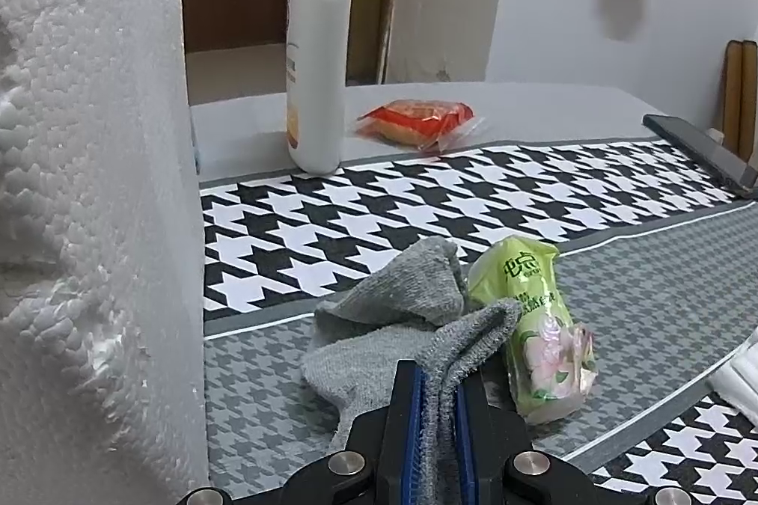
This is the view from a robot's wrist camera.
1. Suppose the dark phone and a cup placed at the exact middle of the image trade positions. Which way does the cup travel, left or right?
right
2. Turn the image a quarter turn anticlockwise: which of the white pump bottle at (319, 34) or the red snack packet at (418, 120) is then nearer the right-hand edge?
the red snack packet
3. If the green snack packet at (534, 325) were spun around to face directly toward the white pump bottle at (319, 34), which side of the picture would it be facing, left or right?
left
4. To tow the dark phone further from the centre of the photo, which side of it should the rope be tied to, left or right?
right
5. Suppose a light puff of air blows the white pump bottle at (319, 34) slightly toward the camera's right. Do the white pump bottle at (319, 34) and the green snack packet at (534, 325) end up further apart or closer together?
closer together
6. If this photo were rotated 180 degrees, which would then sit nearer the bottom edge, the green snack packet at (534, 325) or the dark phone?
the dark phone
